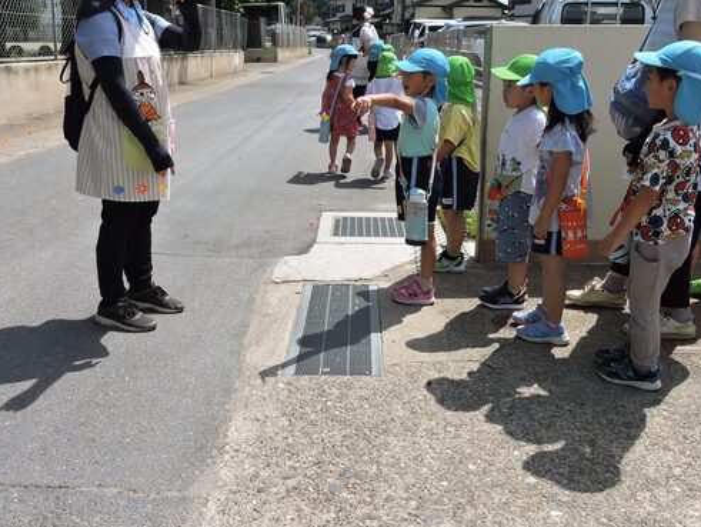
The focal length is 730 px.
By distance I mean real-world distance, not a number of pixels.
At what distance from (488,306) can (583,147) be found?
1.16 m

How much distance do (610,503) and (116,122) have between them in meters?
2.76

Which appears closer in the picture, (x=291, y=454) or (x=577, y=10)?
(x=291, y=454)

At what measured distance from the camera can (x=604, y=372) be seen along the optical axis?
136 inches

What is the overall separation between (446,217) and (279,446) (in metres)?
2.31

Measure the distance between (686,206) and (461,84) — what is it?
63.8 inches

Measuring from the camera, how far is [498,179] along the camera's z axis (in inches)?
162

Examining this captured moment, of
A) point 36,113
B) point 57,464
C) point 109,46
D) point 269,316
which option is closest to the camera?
point 57,464

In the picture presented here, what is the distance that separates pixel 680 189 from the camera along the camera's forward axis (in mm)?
3129

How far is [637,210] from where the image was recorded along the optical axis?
121 inches

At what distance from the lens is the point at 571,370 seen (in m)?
3.57

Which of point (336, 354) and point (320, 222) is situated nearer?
point (336, 354)

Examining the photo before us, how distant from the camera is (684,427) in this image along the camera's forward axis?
10.1 feet

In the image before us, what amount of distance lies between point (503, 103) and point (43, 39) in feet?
32.9

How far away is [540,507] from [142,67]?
2.65 m

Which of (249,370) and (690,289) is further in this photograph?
(690,289)

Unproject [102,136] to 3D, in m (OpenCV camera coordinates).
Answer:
(-1.25, -0.64, 3.63)

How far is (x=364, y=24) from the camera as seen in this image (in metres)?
9.75

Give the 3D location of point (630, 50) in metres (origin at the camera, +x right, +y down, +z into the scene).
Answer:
(1.74, -1.33, 4.51)

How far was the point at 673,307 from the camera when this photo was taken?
3874 mm

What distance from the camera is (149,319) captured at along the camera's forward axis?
399 centimetres

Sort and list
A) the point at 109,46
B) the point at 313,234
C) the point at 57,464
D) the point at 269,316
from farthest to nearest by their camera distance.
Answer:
the point at 313,234 > the point at 269,316 > the point at 109,46 > the point at 57,464

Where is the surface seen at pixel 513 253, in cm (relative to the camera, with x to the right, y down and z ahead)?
(91, -6, 410)
